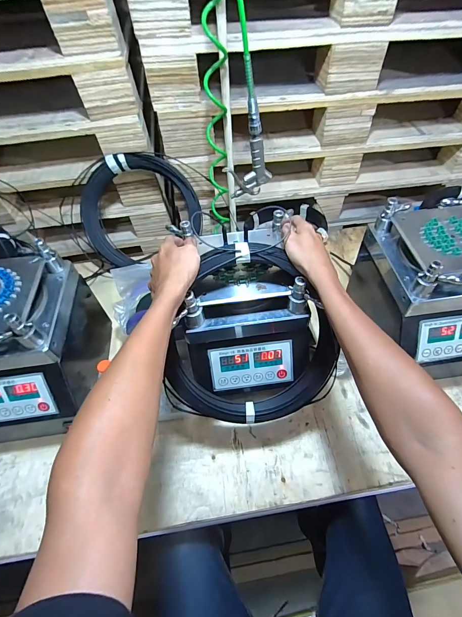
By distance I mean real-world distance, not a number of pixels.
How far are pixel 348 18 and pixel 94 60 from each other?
55.8cm

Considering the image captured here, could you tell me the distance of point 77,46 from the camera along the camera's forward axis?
718mm

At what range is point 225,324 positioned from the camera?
1.667ft

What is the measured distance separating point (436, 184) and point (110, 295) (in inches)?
43.85

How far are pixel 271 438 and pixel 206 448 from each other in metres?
0.134

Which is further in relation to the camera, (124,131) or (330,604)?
(124,131)

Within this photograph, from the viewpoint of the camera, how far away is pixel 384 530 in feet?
1.843

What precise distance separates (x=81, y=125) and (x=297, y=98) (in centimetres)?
54.7

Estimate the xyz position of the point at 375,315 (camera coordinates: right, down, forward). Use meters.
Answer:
(0.315, 0.019, 0.640)

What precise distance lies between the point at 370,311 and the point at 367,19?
24.99 inches

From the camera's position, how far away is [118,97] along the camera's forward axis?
0.785m

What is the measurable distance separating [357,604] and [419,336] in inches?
18.33

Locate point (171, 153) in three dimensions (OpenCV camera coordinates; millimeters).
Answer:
(-156, -408, 868)

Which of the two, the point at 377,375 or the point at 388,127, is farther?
the point at 388,127

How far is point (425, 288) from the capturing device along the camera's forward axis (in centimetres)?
49.2

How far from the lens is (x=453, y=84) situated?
0.811m

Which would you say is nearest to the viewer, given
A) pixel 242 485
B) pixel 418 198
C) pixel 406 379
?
pixel 406 379

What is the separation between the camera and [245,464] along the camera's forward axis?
0.573m

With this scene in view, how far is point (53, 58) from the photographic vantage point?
74.3 cm

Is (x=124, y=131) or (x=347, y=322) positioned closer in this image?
(x=347, y=322)

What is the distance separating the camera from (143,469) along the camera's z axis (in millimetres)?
265

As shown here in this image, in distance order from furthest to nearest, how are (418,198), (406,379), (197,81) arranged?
(418,198) > (197,81) > (406,379)

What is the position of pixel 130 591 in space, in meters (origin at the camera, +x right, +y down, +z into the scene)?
(-0.070, 0.197, 0.198)
